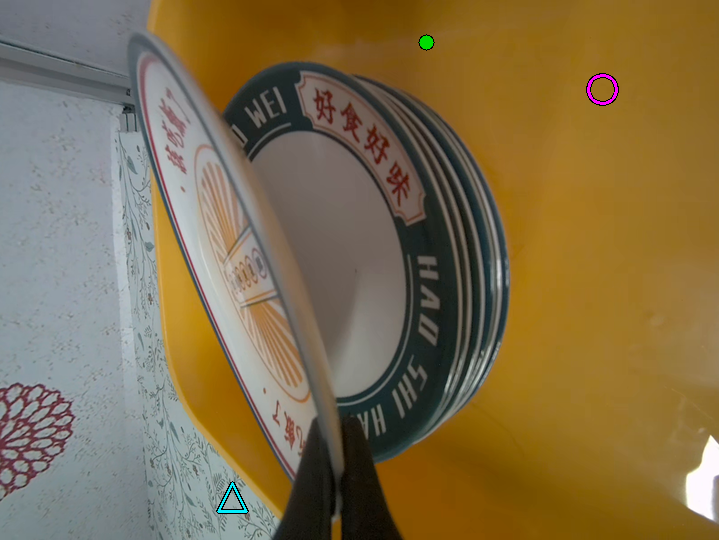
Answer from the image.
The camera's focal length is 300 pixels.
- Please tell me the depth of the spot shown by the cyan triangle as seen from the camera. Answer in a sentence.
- From the lens, the spot shown by the cyan triangle is about 344 millimetres away.
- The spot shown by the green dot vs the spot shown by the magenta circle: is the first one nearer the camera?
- No
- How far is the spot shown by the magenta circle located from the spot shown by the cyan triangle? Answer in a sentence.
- From the spot shown by the magenta circle to the spot shown by the cyan triangle it is 449 millimetres.
